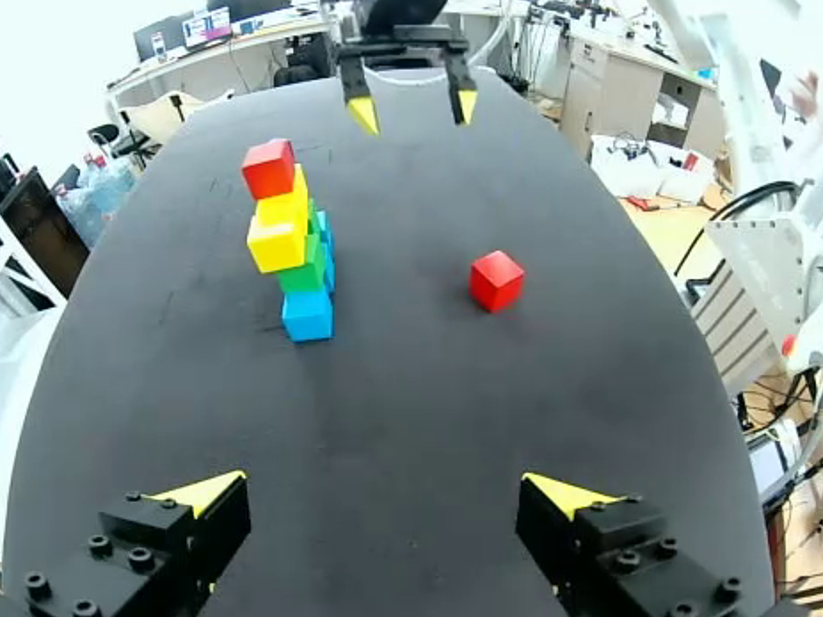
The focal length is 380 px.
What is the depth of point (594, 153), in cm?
155.1
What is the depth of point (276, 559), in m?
0.20
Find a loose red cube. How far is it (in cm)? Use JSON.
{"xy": [496, 280], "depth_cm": 26.5}
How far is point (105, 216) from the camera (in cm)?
157.7
